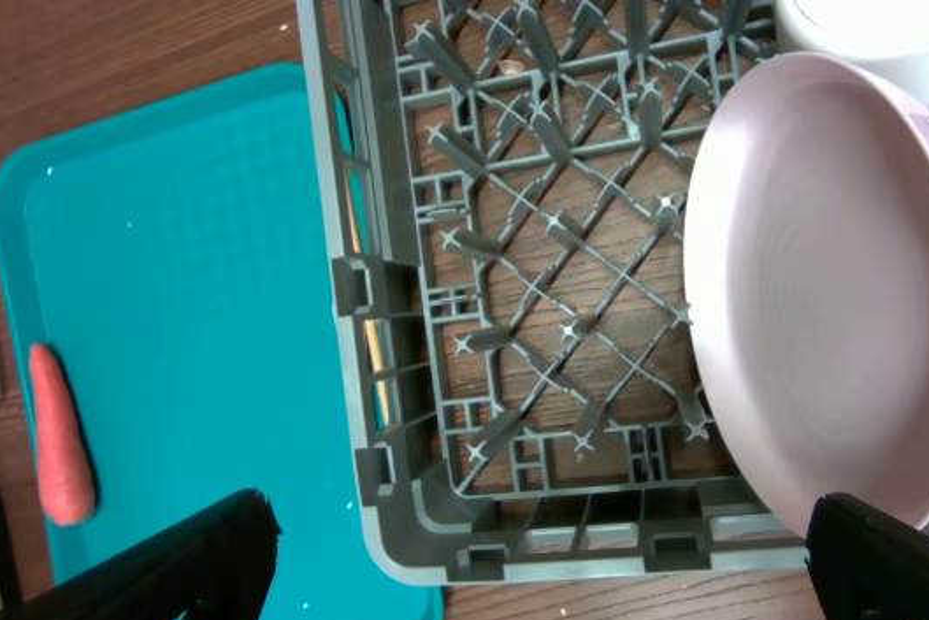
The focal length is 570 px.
What's the distance from my viewpoint to the pale pink bowl? A rough figure will do. Tell me briefly.
216 mm from the camera.

Depth to the carrot, please. A rough figure will do. Tell me briefly.
Somewhere near 411 mm.

How much does the carrot measure along its longest side? A rough figure will do. Answer in a sentence.
That's around 134 mm.

